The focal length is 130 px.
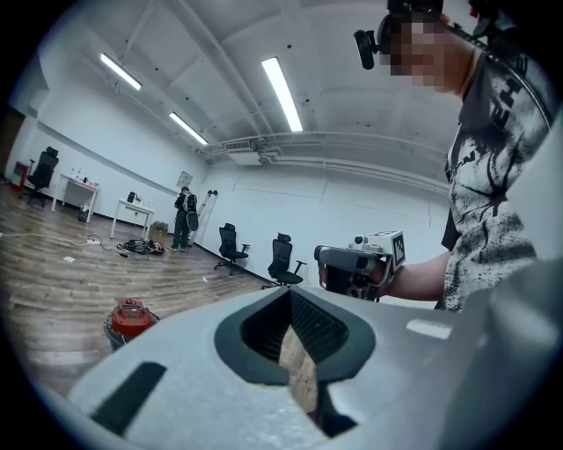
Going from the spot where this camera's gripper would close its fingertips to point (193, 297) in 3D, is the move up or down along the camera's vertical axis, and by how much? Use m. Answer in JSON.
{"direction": "down", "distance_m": 0.838}

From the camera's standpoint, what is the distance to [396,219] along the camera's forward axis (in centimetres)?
217.7

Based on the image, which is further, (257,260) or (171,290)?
(257,260)

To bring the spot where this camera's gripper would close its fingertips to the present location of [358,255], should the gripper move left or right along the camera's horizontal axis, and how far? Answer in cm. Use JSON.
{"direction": "right", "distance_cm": 9.5}

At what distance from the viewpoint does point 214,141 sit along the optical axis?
321.5 centimetres

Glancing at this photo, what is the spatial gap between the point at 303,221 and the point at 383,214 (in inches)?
63.10

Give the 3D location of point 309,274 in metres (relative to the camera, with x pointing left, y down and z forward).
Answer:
(-0.441, 1.016, 2.490)

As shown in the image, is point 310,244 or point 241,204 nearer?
point 310,244

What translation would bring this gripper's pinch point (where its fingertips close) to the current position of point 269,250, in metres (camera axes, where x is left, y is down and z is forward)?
(0.378, 0.559, 2.740)

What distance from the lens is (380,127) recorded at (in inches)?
79.12

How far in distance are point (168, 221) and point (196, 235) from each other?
1078 mm

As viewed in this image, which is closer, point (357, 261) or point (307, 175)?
point (357, 261)

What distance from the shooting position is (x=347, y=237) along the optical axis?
2.410 meters

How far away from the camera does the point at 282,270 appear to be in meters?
2.405

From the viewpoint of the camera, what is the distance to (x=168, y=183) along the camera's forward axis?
125.55 inches

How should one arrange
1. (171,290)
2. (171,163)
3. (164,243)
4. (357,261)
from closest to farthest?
(357,261), (171,290), (164,243), (171,163)

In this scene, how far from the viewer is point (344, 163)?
223.8 cm

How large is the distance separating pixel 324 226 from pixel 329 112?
2.277 metres

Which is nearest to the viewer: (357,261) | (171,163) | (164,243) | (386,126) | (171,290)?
(357,261)

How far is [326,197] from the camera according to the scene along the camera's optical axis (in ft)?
8.909

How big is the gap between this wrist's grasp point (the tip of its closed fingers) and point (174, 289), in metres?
1.911

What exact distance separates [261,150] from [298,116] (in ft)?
4.959

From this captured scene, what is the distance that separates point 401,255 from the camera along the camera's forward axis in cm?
19.8

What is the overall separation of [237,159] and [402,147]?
392.6cm

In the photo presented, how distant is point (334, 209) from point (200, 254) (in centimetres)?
333.3

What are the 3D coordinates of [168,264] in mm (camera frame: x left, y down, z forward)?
(1942, 695, 1717)

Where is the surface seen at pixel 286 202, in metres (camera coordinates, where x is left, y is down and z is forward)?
(0.007, -0.460, 2.982)
